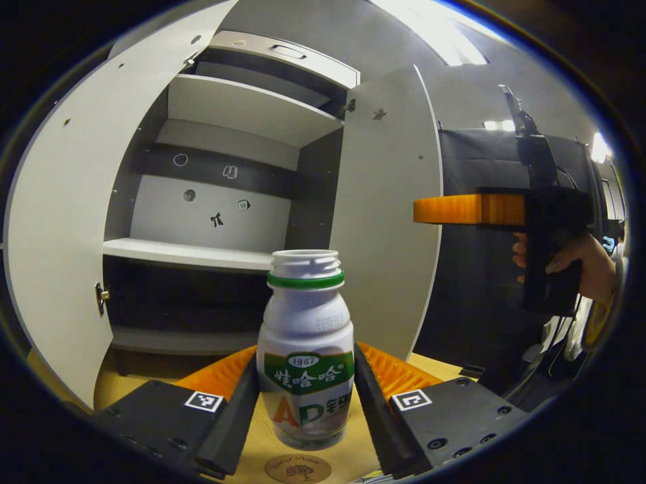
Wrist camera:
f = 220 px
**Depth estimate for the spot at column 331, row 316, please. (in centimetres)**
9.4 cm.

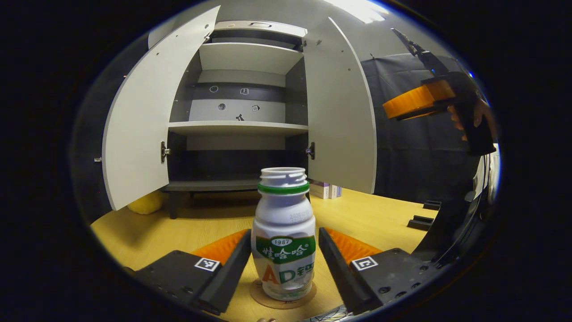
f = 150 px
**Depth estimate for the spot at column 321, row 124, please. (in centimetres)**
41.4 cm.

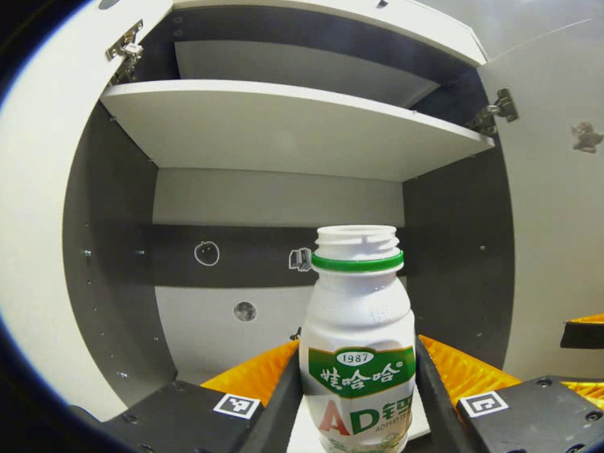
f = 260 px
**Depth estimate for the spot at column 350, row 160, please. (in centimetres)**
39.5 cm.

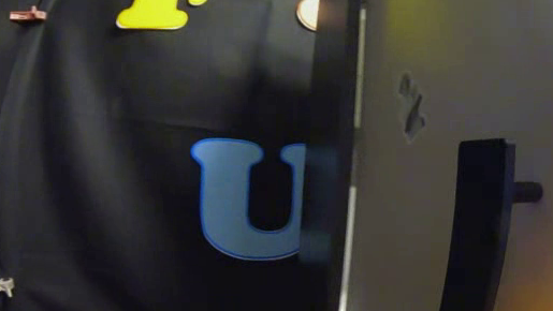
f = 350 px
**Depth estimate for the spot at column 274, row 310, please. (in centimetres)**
78.8 cm.

